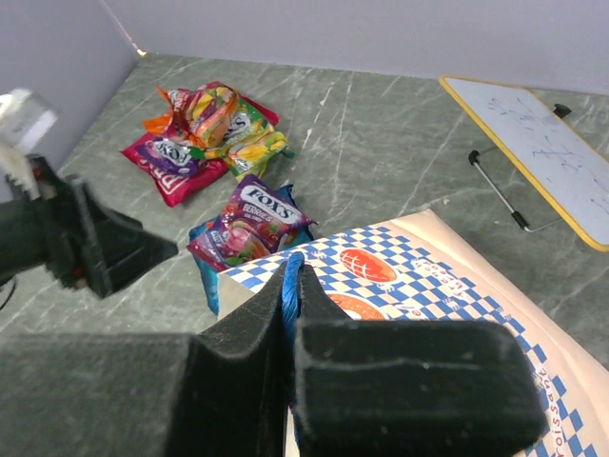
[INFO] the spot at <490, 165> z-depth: 580mm.
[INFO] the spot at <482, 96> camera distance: 507mm.
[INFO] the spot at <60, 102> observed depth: 779mm.
